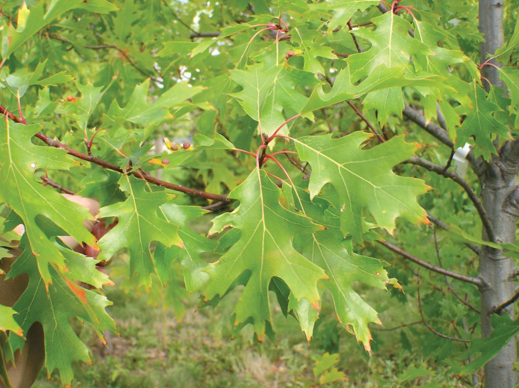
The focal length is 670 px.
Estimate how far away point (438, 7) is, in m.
0.799
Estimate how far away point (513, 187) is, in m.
0.816
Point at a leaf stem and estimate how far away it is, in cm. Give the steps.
Pixel: (282, 126)
Edges: (266, 141), (300, 113)
Size in pixels = √((300 − 266)² + (141 − 113)²) = 44 px
Real size ≈ 3.9 cm
Depth = focal length × real size ÷ size in pixels = 670 × 3.9 ÷ 44 = 59.4 cm
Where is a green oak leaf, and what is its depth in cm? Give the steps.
Pixel: (262, 253)
Edges: (262, 170), (262, 337)
Size in pixels = 337 − 170 = 167 px
Real size ≈ 14.2 cm
Depth = focal length × real size ÷ size in pixels = 670 × 14.2 ÷ 167 = 57.0 cm
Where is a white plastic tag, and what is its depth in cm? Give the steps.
Pixel: (461, 159)
Edges: (459, 176), (466, 143)
Size in pixels = √((466 − 459)² + (176 − 143)²) = 34 px
Real size ≈ 4.9 cm
Depth = focal length × real size ÷ size in pixels = 670 × 4.9 ÷ 34 = 96.6 cm
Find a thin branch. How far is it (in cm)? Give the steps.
Pixel: (432, 266)
Edges: (377, 242), (481, 284)
Size in pixels = √((481 − 377)² + (284 − 242)²) = 112 px
Real size ≈ 13.4 cm
Depth = focal length × real size ÷ size in pixels = 670 × 13.4 ÷ 112 = 80.2 cm
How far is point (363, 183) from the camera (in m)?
0.560
